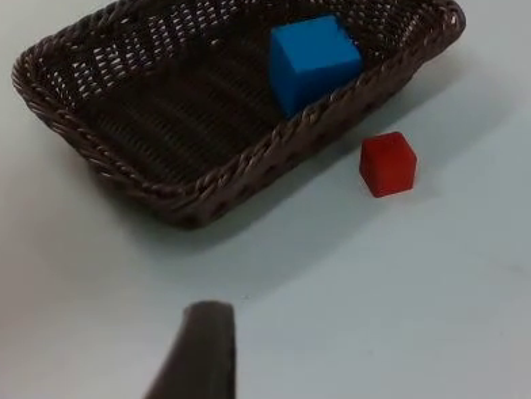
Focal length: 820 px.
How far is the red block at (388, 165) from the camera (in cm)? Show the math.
True size ≈ 3.9 cm
Edge pixels: (381, 135), (395, 191)
Apparent size = √((395 − 381)² + (191 − 135)²) = 58 px
Depth = focal length × true size ÷ apparent size = 820 × 3.9 ÷ 58 = 55.1 cm
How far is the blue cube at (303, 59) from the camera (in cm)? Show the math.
True size ≈ 6.4 cm
Edge pixels: (270, 80), (346, 34)
Apparent size = √((346 − 270)² + (80 − 34)²) = 89 px
Depth = focal length × true size ÷ apparent size = 820 × 6.4 ÷ 89 = 59.0 cm
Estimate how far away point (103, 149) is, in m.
0.499
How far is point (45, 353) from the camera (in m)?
0.471
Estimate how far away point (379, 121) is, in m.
0.609
